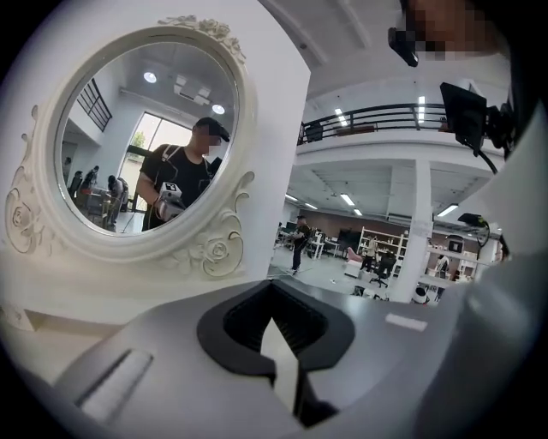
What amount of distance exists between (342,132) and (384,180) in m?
1.556

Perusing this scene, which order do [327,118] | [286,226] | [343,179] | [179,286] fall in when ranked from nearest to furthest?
[179,286], [327,118], [343,179], [286,226]

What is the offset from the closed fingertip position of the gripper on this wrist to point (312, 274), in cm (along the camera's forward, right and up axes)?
(335.2, 119.7, -160.4)

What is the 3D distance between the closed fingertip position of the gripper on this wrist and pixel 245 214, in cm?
27.2

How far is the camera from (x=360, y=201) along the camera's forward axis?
4.087m

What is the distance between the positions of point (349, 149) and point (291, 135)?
7.197 feet

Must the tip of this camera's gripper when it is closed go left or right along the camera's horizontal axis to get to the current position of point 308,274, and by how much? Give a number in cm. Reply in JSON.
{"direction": "right", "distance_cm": 105.8}

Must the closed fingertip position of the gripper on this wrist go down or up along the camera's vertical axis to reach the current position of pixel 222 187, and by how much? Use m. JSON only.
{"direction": "up", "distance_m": 0.126}

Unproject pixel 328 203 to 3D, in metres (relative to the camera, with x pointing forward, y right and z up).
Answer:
(4.515, 2.101, 0.508)

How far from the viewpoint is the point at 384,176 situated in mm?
2308

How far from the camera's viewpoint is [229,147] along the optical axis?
30.5 cm

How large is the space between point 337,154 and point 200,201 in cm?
263.8

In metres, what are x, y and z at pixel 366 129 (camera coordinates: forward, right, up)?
(1.919, 1.864, 1.723)

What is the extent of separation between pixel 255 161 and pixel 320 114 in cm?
386.9

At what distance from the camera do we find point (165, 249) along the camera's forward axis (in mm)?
226

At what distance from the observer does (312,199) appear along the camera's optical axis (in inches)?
172.65

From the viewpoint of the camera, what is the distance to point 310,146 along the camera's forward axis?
2612 millimetres

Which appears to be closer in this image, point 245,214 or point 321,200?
point 245,214

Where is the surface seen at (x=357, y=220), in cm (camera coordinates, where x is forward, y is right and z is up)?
(463.5, 345.9, -13.4)

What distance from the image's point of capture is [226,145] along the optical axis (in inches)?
12.06

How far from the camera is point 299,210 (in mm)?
4419

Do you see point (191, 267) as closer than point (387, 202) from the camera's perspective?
Yes

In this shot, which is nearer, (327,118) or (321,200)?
(327,118)

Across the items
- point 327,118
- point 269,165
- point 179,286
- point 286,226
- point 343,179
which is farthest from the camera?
point 286,226

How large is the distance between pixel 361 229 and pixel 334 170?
315.0cm

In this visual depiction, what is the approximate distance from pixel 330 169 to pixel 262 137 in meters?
2.872

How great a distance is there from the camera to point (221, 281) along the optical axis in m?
0.335
